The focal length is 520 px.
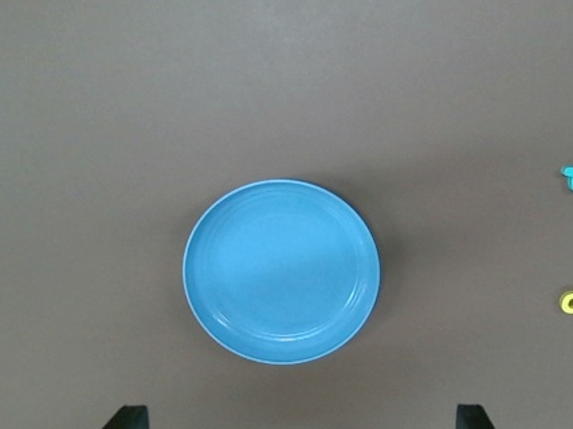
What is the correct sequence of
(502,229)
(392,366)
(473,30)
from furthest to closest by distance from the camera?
(392,366), (502,229), (473,30)

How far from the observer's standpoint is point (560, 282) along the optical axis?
0.537m

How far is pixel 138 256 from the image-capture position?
0.554m

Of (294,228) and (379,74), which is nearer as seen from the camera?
(379,74)

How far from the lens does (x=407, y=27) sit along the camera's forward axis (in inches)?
19.13

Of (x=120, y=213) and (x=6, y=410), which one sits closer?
(x=120, y=213)

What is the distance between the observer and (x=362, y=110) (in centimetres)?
50.7

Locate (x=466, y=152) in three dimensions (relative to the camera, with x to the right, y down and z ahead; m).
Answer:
(0.182, -0.063, 0.511)

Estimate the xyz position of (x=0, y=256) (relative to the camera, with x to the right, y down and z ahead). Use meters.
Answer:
(-0.292, 0.044, 0.561)

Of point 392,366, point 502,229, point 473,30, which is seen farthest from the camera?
point 392,366

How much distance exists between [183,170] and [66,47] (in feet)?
0.508

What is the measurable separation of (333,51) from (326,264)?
0.697 feet

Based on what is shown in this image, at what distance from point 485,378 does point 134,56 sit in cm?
50.2

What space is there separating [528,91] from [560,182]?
101mm

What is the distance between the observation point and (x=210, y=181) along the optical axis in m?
0.532

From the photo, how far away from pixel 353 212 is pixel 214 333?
191 millimetres

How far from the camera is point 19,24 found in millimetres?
506

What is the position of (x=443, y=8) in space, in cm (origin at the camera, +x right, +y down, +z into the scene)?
(14.9, -19.5, 48.0)

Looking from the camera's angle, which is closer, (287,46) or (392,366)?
(287,46)

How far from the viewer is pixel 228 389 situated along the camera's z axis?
23.08 inches

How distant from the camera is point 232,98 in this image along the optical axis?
51.1cm

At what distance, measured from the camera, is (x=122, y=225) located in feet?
1.796

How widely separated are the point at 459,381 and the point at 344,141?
0.991 feet
